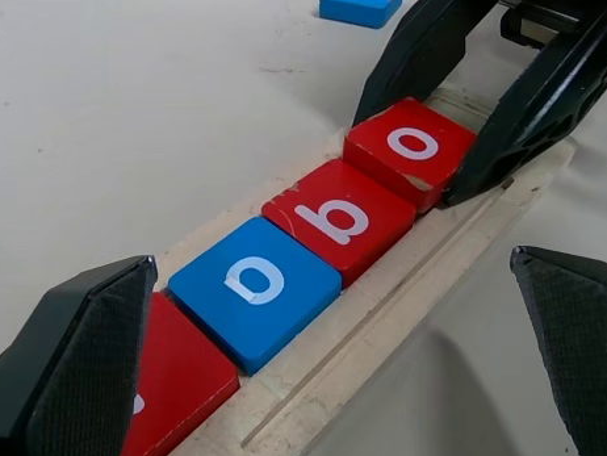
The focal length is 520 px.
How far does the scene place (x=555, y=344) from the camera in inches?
3.51

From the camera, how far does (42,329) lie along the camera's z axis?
2.70 inches

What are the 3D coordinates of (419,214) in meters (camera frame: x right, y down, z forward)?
(0.032, -0.004, 0.144)

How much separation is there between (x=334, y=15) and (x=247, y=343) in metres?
0.17

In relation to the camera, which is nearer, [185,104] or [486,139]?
[486,139]

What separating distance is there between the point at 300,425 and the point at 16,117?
15.5 cm

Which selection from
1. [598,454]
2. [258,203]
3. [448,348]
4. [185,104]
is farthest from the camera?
[185,104]

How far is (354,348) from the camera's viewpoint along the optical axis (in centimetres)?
11.9

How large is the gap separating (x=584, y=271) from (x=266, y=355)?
6.4 cm

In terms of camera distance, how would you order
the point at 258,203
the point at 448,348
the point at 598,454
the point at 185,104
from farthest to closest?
the point at 185,104
the point at 258,203
the point at 448,348
the point at 598,454

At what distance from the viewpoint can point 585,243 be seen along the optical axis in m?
0.14

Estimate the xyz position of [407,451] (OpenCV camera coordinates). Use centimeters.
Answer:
(2.2, 4.6, 10.6)

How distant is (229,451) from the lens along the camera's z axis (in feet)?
0.34

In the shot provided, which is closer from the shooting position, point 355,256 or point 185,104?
point 355,256

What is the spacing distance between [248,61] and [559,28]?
0.11m

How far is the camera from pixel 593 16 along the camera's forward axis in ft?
0.45

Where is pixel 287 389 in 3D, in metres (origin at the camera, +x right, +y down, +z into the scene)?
(-0.004, 0.035, 0.111)

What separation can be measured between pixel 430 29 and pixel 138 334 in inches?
4.98

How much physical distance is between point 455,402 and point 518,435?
14 millimetres

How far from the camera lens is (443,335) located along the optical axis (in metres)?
0.12

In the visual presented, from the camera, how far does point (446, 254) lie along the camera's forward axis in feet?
0.45

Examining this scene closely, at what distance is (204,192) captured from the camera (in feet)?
0.53
